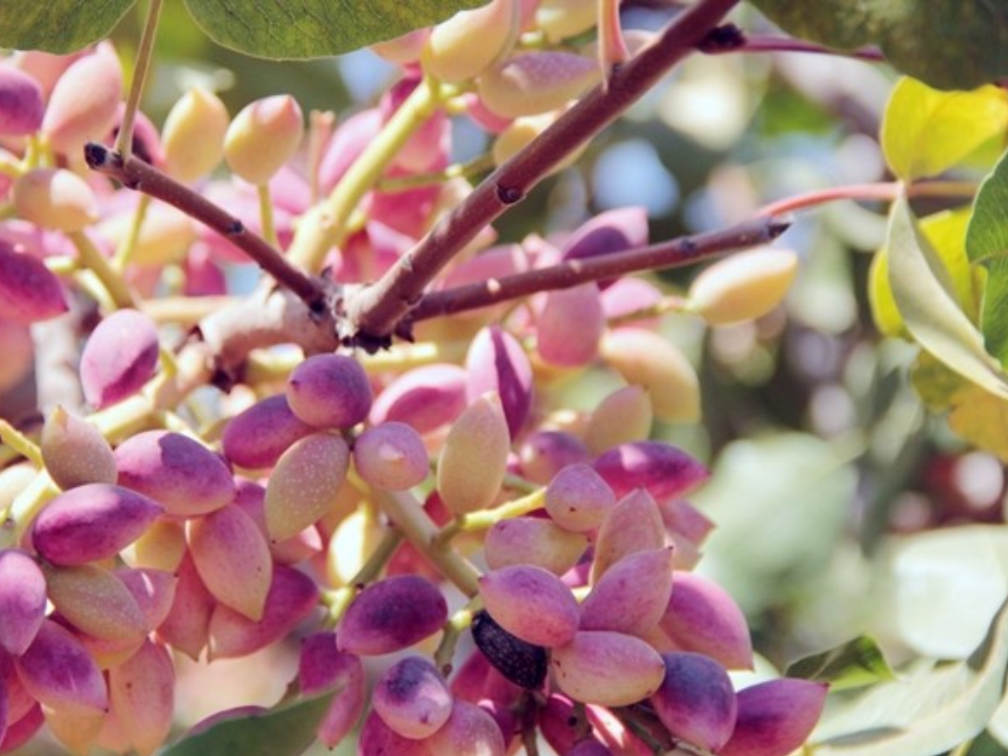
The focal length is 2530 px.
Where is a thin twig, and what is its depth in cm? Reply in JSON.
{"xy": [595, 269], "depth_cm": 42.2}
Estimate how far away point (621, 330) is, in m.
0.48
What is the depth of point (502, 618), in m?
0.39
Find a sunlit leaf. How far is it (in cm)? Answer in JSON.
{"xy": [939, 125], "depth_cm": 48.2}
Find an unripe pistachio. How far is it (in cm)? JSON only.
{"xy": [536, 82], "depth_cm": 44.4}
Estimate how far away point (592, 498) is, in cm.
40.3
